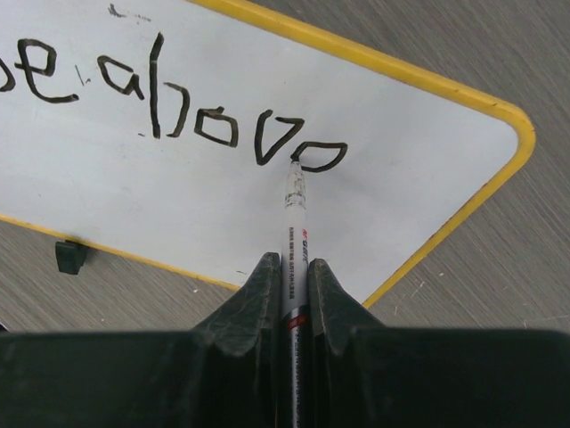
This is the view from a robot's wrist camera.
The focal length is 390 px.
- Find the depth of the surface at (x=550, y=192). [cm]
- 33.7 centimetres
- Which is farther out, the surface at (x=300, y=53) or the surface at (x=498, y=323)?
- the surface at (x=498, y=323)
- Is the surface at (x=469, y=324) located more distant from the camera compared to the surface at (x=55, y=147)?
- yes
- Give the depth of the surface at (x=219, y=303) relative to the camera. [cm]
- 32.4 centimetres
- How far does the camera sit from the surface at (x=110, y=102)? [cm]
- 17.7 centimetres
